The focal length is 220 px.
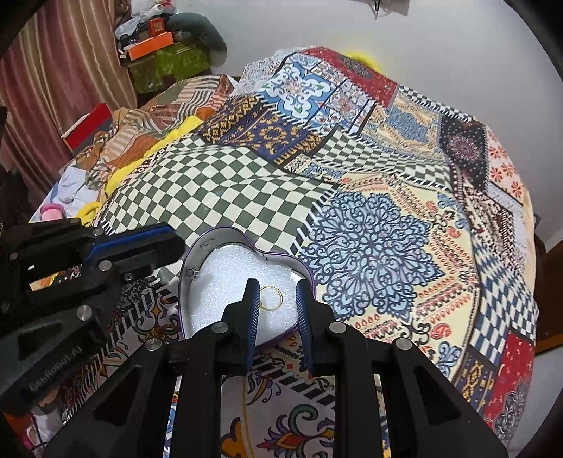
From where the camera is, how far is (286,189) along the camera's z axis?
0.728 feet

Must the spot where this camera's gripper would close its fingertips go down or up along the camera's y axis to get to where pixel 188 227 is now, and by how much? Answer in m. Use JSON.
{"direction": "up", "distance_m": 0.042}

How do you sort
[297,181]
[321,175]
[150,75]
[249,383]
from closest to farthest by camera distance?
[249,383] < [297,181] < [321,175] < [150,75]

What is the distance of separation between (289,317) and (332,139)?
0.974 feet

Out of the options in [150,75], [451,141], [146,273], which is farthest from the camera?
[150,75]

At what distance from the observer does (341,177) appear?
0.25 metres

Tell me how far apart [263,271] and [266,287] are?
0.01 m

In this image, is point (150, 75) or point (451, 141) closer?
point (451, 141)

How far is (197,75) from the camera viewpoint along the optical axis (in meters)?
1.21

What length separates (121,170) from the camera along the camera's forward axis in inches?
12.51

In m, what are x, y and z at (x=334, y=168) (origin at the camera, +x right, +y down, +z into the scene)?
(0.081, -0.085, 0.275)

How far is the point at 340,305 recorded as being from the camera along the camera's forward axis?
6.25 inches

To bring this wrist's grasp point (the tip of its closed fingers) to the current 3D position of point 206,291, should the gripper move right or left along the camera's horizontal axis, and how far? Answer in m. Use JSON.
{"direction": "left", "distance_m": 0.053}

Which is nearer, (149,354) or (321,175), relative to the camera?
(149,354)

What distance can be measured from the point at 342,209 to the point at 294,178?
7.4 cm

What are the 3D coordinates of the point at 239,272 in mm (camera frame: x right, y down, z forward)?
(-27, 31, 162)

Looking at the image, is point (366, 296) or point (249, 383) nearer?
point (249, 383)

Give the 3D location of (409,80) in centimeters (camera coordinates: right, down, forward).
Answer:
(72.8, -81.7, 78.1)

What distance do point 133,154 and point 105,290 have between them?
0.64 m

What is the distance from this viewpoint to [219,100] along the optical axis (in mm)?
710

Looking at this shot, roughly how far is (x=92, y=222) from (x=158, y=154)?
0.545 ft

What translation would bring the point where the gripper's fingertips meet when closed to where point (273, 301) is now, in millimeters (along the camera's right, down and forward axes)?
(-2, 11, 16)

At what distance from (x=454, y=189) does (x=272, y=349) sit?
29.5cm

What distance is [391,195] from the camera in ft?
0.69

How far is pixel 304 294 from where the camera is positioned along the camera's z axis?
105mm

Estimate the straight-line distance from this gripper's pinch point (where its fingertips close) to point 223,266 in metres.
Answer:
0.06

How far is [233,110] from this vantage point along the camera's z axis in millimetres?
321
